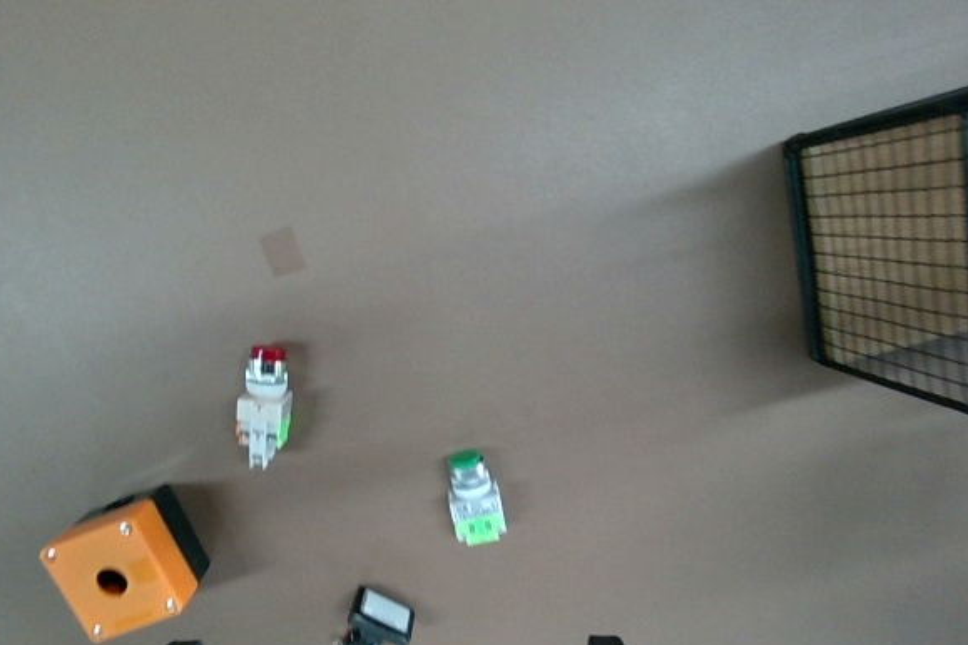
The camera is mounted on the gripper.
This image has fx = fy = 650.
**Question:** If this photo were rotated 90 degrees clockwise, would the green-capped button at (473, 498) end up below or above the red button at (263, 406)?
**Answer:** below

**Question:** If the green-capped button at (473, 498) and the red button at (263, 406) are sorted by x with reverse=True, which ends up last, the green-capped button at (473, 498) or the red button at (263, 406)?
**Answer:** the red button

